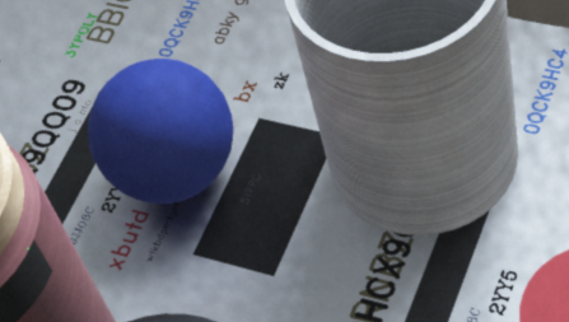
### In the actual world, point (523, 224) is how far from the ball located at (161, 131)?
139 mm.

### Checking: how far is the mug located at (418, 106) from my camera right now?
481 mm.

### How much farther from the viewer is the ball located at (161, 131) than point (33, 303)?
97 mm.

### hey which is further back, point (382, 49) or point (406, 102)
Point (382, 49).

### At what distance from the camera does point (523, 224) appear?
541 mm.

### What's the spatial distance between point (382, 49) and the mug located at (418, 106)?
86 mm.

